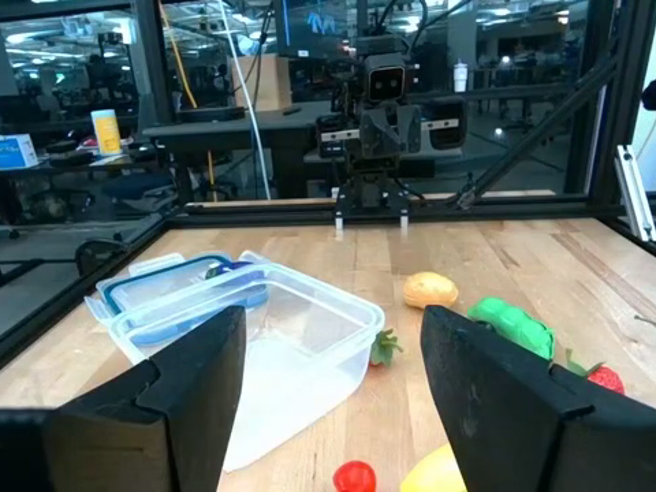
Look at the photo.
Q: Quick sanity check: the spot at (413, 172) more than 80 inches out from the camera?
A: no
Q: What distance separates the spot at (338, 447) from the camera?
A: 30.2 centimetres
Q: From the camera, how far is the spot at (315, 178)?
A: 107.5 centimetres
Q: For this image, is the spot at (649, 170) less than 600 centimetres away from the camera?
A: yes
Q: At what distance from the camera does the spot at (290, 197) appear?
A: 110.3 centimetres
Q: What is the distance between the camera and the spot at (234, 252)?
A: 65.9 centimetres
